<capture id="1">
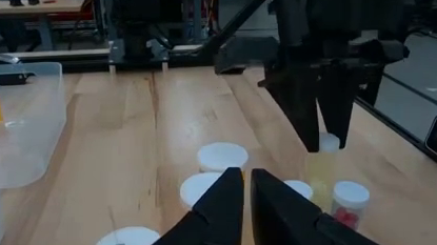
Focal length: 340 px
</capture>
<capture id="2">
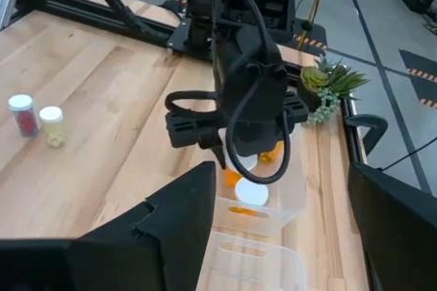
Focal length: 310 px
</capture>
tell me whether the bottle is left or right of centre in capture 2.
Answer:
left
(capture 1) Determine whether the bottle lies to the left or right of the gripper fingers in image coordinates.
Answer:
right
